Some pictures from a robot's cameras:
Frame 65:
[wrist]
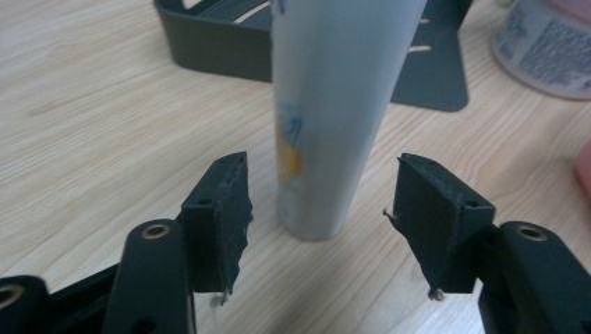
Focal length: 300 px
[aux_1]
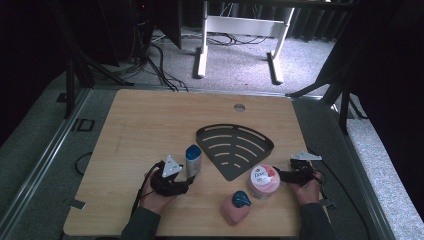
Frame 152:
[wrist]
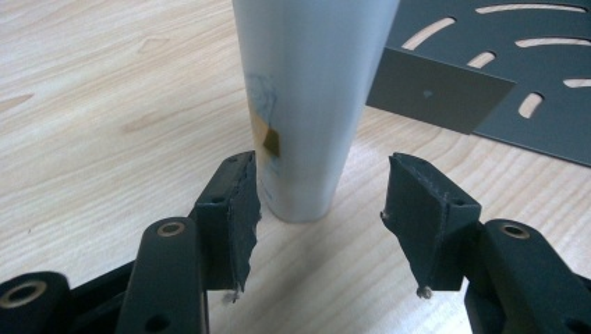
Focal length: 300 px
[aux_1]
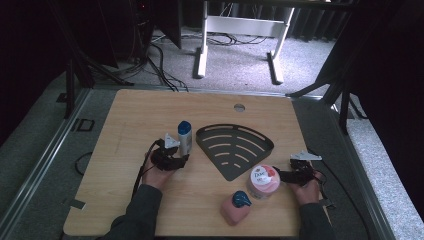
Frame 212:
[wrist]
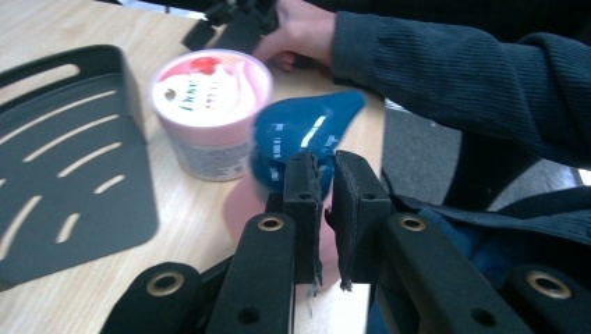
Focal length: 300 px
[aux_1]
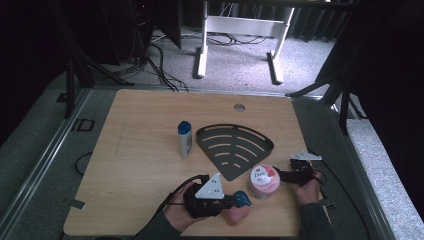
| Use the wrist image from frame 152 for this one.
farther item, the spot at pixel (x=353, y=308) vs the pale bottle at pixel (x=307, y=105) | The spot at pixel (x=353, y=308). |
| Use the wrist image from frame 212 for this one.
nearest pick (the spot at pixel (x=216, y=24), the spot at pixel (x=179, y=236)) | The spot at pixel (x=179, y=236). |
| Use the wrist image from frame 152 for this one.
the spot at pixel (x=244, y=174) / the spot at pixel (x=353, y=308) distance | 8 centimeters. |
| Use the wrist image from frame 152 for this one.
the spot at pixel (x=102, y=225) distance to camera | 14 centimeters. |
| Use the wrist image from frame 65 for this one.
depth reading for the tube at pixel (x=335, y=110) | 8 centimeters. |
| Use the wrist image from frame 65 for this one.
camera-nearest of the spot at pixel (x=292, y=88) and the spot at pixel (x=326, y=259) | The spot at pixel (x=292, y=88). |
